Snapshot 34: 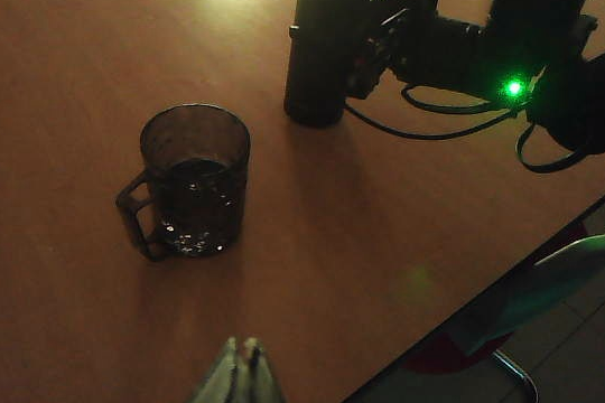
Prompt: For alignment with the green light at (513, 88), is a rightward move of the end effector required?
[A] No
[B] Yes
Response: B

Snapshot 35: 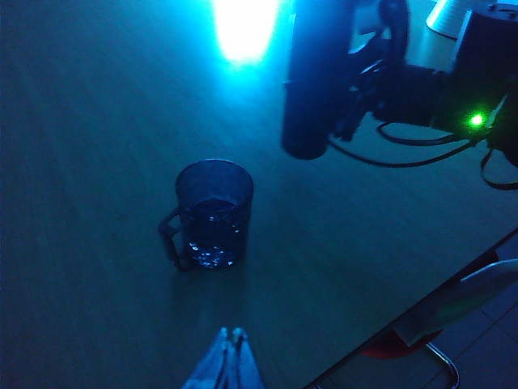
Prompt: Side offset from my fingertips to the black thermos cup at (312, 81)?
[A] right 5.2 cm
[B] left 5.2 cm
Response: A

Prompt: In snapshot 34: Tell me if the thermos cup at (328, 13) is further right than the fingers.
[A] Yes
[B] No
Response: A

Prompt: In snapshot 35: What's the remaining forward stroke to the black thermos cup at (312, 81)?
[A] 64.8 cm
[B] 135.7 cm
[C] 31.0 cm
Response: C

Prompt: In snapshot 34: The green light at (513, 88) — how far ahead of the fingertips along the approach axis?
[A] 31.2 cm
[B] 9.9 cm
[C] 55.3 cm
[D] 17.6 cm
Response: A

